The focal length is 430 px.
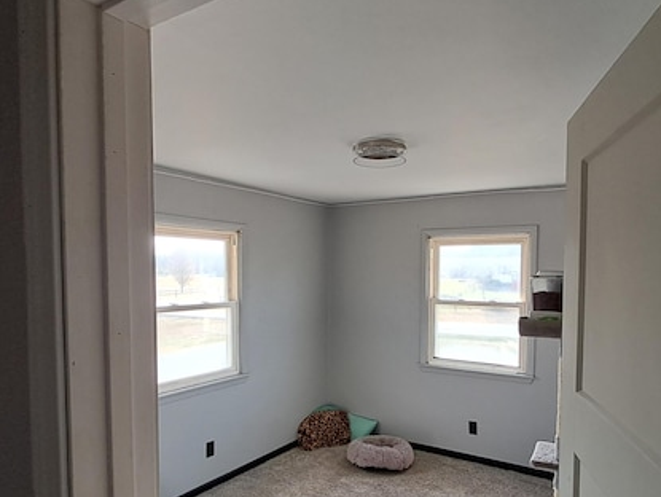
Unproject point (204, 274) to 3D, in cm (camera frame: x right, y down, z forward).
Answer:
(-99, 22, 347)

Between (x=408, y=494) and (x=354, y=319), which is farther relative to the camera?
(x=354, y=319)

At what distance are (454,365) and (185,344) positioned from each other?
7.79 feet

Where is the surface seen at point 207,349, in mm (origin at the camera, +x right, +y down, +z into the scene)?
(-983, 828, 3489)

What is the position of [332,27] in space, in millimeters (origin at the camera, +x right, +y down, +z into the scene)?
(8, -593, 1207)

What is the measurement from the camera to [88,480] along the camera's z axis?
1.77ft

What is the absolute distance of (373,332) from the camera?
14.3 feet

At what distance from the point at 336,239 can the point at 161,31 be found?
3432 mm

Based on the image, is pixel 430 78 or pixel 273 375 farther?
pixel 273 375

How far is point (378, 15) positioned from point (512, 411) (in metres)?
3.51

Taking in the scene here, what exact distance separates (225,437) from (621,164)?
3516 millimetres

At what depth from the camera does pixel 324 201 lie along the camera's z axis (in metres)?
4.38

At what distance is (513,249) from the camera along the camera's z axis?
373 cm

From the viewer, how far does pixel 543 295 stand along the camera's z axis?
1.72m

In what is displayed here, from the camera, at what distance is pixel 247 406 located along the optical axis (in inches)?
145

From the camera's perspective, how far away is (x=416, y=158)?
8.49 feet

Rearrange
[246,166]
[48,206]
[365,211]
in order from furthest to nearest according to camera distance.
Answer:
1. [365,211]
2. [246,166]
3. [48,206]

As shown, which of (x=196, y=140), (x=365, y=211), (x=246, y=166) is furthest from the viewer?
(x=365, y=211)

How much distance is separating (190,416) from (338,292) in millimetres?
1931

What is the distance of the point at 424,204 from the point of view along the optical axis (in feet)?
13.4

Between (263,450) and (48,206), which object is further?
(263,450)

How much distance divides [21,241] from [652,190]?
2.75 ft

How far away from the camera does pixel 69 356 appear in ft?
1.74
